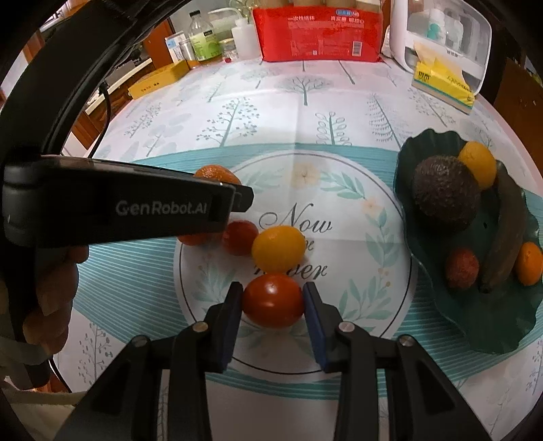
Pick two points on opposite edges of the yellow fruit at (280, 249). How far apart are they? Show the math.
Real size ≈ 3.5 cm
Opposite edges: (252, 248), (305, 250)
Size in the image = √((305 − 252)² + (250 − 248)²) = 53 px
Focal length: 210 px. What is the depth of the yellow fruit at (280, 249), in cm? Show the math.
Depth = focal length × real size ÷ size in the image = 210 × 3.5 ÷ 53 = 13.9 cm
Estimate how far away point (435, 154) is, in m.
0.159
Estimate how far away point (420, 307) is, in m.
0.118
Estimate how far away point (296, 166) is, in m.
0.192
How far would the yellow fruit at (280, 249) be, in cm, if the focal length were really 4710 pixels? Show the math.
Depth = focal length × real size ÷ size in the image = 4710 × 3.5 ÷ 53 = 311.0 cm
